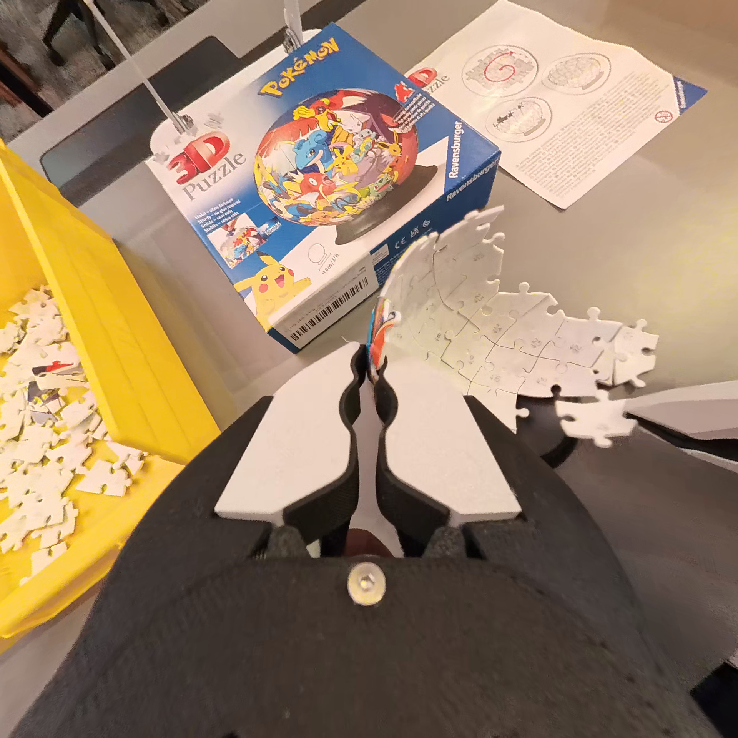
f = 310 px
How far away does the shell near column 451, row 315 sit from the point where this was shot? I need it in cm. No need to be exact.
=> The camera is 18 cm from the shell near column 451, row 315.
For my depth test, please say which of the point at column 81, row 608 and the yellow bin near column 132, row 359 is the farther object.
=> Farther: the point at column 81, row 608
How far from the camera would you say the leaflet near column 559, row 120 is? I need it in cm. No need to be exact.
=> 25 cm.
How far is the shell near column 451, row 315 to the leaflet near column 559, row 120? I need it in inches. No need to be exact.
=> Roughly 8 in.
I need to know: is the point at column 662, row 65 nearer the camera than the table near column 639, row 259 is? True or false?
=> False
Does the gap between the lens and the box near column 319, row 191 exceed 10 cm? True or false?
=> True
